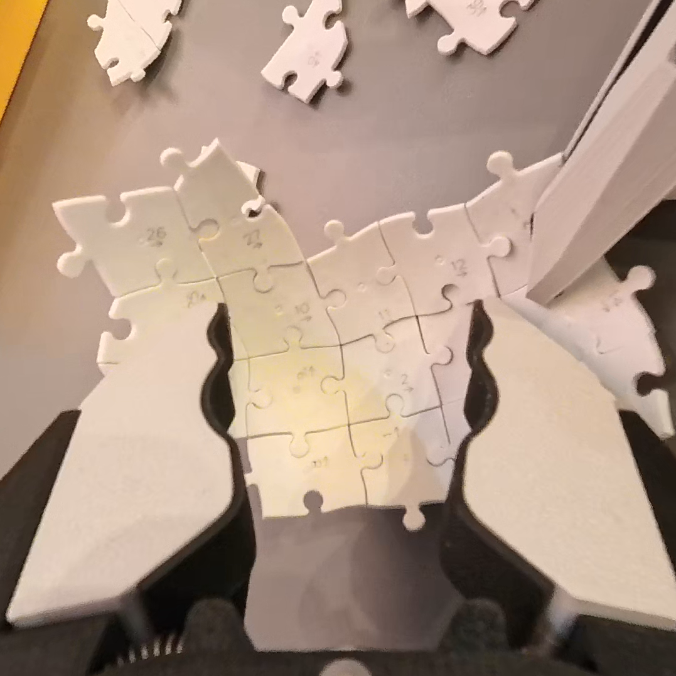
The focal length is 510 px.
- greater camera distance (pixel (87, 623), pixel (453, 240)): pixel (453, 240)
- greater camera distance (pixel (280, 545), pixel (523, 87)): pixel (280, 545)
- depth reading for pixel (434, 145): 6.0in
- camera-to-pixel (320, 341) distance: 6.0in
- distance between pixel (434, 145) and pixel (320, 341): 2.7in
